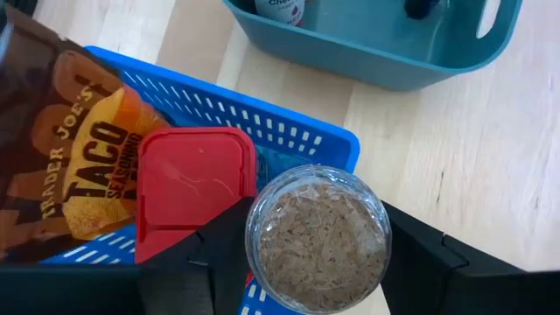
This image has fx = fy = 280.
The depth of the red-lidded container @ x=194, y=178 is 10.6 cm.
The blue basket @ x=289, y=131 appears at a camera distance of 15.2 cm.
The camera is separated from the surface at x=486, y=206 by 18.9 cm.
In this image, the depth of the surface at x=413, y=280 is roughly 7.1 cm.
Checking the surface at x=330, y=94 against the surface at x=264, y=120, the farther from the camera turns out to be the surface at x=330, y=94.
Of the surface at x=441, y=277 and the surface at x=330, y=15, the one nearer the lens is the surface at x=441, y=277.
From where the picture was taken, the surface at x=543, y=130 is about 19.3 cm away.
